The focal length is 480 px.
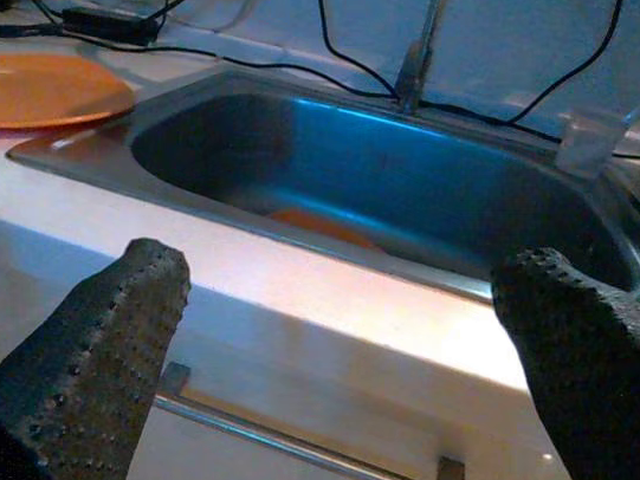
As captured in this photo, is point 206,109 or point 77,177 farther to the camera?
point 206,109

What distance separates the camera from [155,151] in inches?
18.77

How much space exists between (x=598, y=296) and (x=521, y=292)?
1.9 centimetres

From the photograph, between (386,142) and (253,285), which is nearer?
(253,285)

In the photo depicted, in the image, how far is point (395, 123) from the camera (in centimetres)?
64.3

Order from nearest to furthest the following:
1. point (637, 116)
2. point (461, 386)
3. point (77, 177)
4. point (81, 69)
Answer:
1. point (461, 386)
2. point (77, 177)
3. point (81, 69)
4. point (637, 116)

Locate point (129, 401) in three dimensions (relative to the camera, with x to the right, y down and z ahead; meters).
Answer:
(-0.030, 0.025, 0.074)

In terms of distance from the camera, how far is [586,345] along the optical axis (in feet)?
0.25

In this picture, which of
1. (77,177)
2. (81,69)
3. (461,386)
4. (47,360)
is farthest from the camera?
(81,69)

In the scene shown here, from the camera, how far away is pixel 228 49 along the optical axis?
73.7cm

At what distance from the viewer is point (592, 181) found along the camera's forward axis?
0.58m

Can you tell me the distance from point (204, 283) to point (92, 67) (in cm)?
39.3

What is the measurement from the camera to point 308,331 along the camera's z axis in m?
0.26

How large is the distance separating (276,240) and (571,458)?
257 mm

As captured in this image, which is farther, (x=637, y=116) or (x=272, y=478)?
(x=637, y=116)

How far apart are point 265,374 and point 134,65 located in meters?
0.51

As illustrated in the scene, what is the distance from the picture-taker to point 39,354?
0.06m

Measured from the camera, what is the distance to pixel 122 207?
32.3 cm

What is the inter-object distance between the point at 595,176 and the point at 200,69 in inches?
21.44

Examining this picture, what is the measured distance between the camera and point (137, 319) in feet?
0.25

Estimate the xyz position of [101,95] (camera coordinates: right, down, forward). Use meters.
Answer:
(-0.224, -0.148, 0.471)

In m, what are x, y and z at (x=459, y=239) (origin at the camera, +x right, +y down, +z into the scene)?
(0.195, -0.002, 0.673)

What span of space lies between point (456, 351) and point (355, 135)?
449mm
